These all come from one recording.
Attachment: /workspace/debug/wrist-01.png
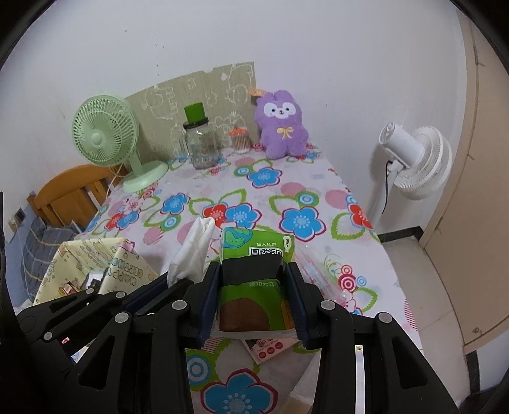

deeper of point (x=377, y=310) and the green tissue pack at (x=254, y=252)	point (x=377, y=310)
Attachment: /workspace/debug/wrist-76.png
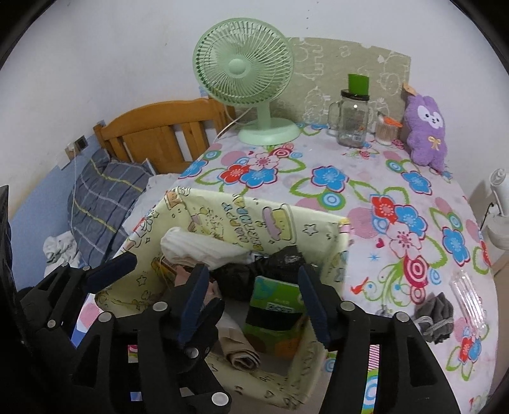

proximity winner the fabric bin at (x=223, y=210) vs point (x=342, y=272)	point (x=342, y=272)
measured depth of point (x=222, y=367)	10.5 centimeters
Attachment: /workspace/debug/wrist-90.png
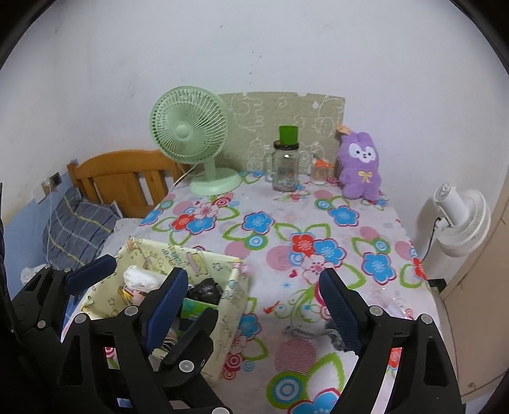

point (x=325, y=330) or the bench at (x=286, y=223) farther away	the bench at (x=286, y=223)
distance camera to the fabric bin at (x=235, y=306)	22.4 centimeters
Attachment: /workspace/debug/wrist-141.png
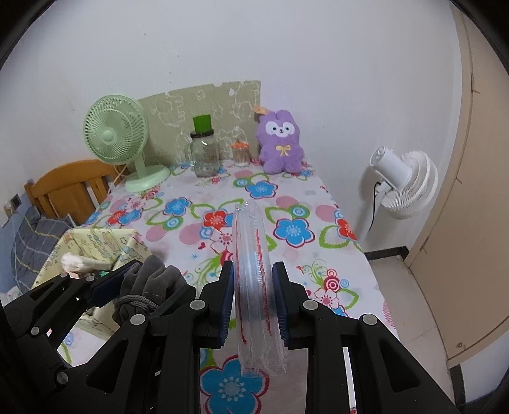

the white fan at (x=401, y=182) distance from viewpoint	54.5 centimeters
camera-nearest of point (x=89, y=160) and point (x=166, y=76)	point (x=166, y=76)
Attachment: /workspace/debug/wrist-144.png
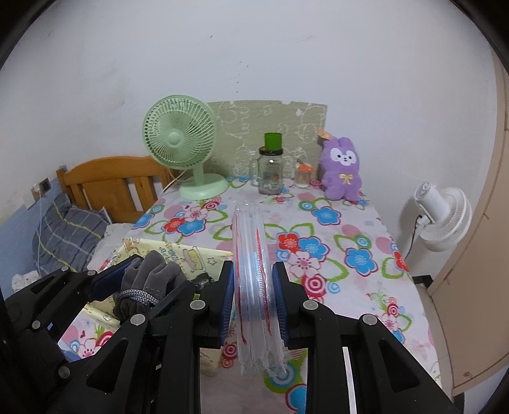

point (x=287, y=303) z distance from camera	8.1 centimeters
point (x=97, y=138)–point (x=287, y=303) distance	106.0 centimeters
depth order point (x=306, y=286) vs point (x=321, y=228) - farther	point (x=321, y=228)
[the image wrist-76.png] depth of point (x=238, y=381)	8.7 centimeters
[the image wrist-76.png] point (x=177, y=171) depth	87.6 centimeters
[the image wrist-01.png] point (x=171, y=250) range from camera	32.7 centimeters
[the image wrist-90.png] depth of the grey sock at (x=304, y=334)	24.2 centimeters
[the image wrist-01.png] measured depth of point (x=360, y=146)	64.3 centimeters
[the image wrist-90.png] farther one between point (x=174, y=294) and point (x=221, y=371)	point (x=221, y=371)
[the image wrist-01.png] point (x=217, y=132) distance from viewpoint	60.6 centimeters
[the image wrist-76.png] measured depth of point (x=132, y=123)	72.9 centimeters
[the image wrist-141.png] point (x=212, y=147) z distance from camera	54.1 centimeters
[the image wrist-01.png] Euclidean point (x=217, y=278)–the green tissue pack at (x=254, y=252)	2.8 centimeters
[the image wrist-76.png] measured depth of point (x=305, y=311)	15.5 centimeters
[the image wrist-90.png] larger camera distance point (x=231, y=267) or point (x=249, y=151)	point (x=249, y=151)
